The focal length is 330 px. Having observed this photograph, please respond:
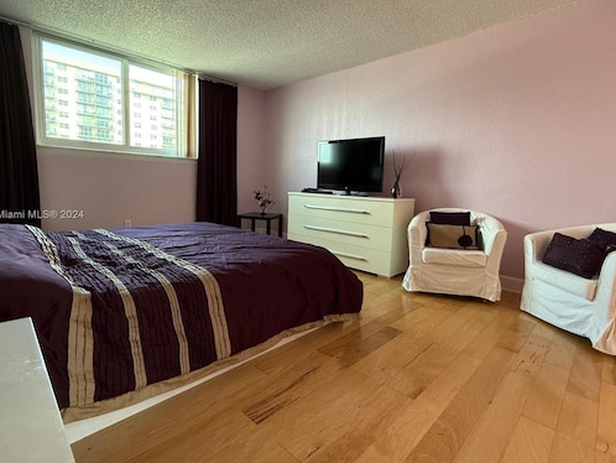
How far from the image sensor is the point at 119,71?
354cm

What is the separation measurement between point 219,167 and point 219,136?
41 cm

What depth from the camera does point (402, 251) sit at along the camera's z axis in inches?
129

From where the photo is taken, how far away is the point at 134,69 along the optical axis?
3654mm

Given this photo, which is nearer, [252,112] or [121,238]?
[121,238]

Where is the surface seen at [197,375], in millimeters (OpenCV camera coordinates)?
(-490, 639, 1516)

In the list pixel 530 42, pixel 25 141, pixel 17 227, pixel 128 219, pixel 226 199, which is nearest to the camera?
pixel 17 227

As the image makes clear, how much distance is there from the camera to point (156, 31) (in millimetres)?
2935

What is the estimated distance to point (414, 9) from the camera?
2.45m

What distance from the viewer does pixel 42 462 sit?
1.47ft

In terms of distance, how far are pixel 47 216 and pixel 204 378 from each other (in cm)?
279

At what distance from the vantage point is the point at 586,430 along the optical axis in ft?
4.14

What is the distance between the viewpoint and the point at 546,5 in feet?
7.72

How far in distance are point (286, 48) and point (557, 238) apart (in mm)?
2947

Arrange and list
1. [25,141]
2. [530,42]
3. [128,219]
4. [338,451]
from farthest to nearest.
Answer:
1. [128,219]
2. [25,141]
3. [530,42]
4. [338,451]

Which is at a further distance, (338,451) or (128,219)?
(128,219)

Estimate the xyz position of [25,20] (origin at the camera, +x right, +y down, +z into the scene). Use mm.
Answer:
(-2450, -1842, 2855)

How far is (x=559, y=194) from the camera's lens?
2.53 metres

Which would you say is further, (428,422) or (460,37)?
(460,37)

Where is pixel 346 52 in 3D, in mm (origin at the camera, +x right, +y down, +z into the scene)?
(418, -1894, 3334)

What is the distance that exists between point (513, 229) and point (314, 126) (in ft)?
8.66

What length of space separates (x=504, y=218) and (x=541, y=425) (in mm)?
1978

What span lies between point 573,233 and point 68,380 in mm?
3086
